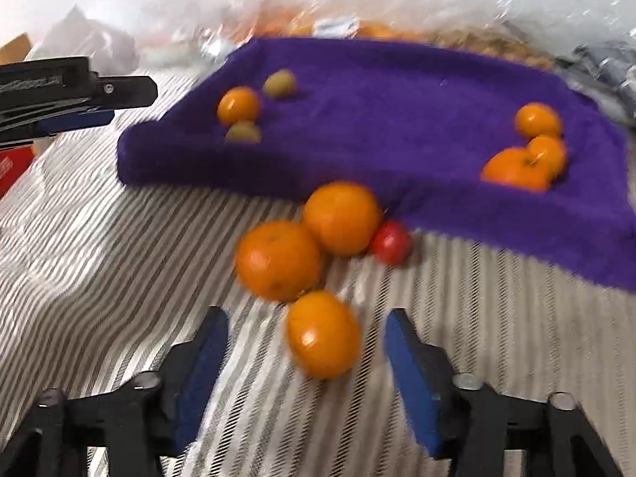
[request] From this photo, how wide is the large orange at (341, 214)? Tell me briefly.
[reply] Looks like 0.037 m.
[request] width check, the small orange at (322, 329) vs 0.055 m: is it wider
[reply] no
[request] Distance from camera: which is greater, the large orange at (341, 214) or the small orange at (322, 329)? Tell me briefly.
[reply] The large orange.
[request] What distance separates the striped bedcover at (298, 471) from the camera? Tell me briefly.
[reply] Approximately 0.110 m.
